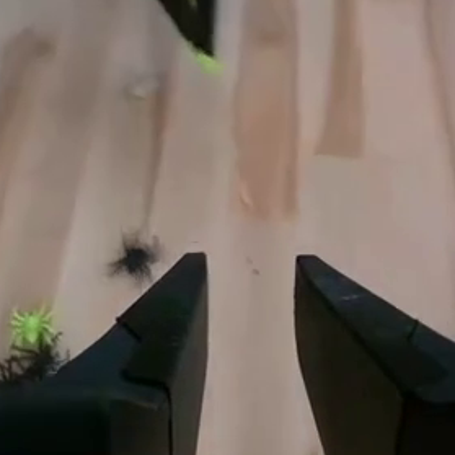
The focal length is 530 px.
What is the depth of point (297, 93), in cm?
36.1
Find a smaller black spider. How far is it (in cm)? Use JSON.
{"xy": [139, 253], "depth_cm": 30.4}
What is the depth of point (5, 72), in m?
0.371
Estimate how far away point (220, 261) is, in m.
0.301
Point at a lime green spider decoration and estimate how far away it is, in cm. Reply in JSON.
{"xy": [35, 333], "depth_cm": 27.8}
